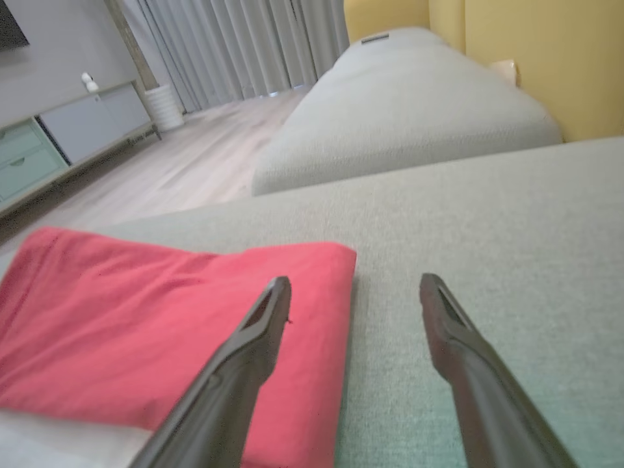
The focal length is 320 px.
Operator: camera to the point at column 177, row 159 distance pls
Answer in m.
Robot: 2.284m
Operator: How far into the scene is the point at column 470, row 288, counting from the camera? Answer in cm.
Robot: 17.5cm
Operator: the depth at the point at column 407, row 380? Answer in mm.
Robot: 143mm
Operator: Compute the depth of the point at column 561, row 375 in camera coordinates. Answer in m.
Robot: 0.123m
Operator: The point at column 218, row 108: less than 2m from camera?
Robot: no
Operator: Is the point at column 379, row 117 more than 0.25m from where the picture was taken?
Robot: yes
